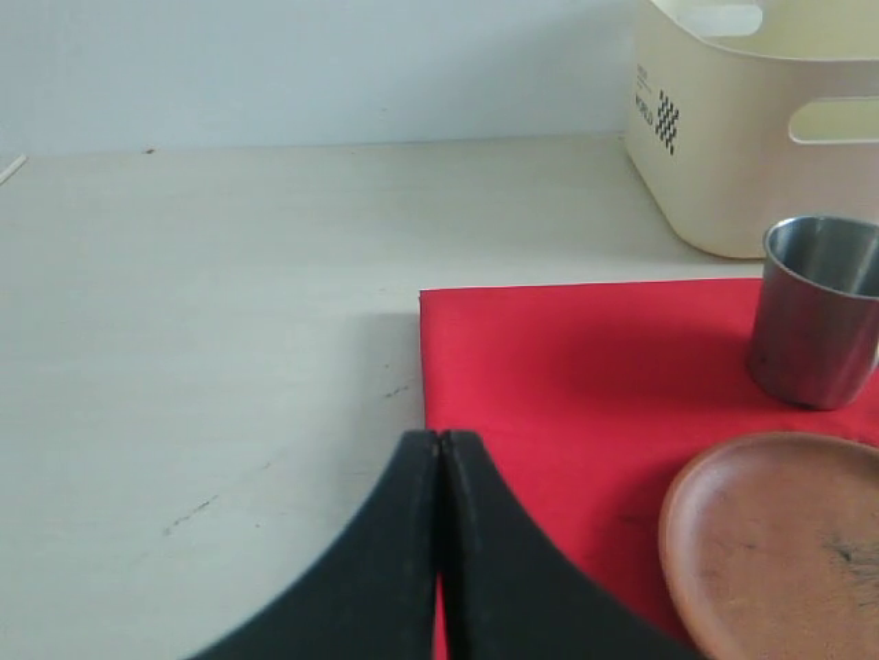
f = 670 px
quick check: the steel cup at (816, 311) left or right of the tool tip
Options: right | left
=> right
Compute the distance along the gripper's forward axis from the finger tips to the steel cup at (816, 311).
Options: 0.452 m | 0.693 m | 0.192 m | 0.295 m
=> 0.192 m
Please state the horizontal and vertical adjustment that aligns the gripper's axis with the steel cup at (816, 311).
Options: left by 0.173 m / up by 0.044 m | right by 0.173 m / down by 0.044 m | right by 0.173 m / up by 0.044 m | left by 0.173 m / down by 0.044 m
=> right by 0.173 m / down by 0.044 m
